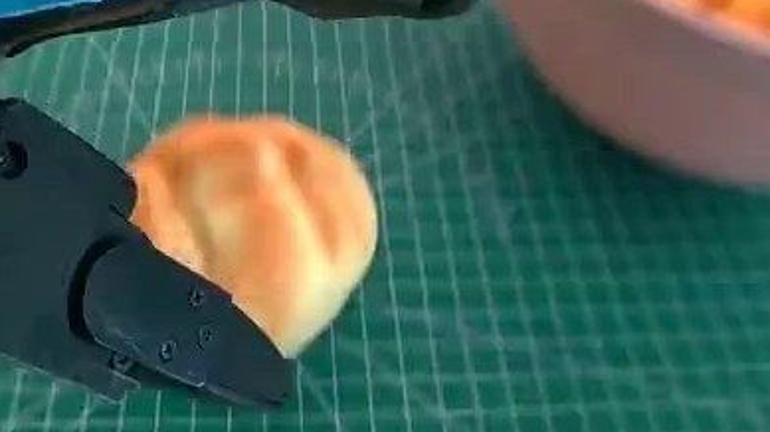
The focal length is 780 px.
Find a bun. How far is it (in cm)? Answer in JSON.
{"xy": [258, 226], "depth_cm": 19.5}
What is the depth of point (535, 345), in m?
0.225
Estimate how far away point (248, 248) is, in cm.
19.2
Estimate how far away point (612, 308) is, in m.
0.234
